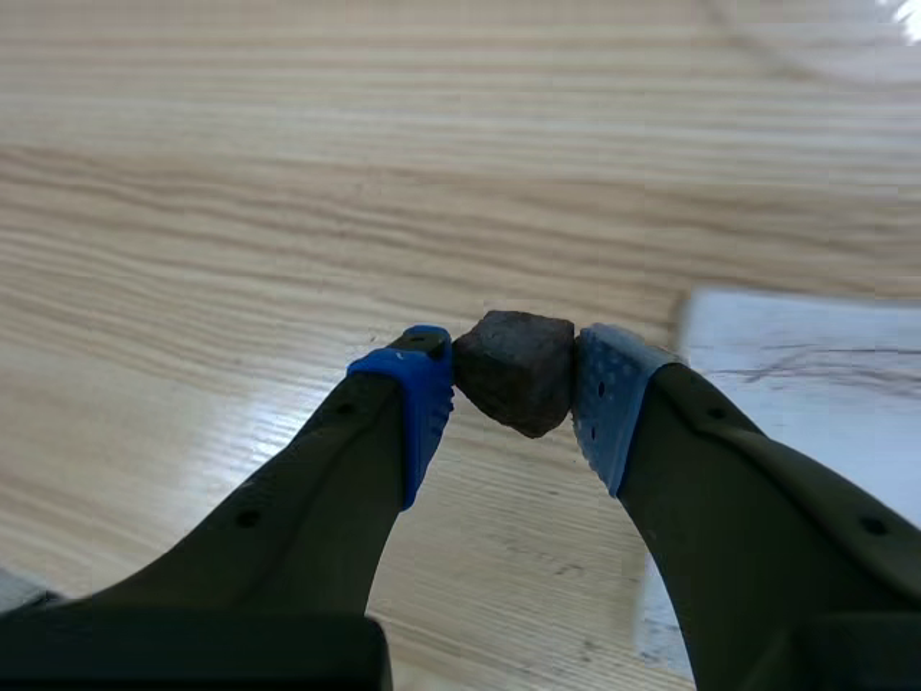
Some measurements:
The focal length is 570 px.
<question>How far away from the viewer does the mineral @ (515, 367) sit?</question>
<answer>The camera is 12.7 cm from the mineral @ (515, 367).</answer>
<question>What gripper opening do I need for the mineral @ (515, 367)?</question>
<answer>2.9 cm</answer>
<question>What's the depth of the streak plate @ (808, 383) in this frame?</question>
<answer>Estimated at 12.1 cm.</answer>
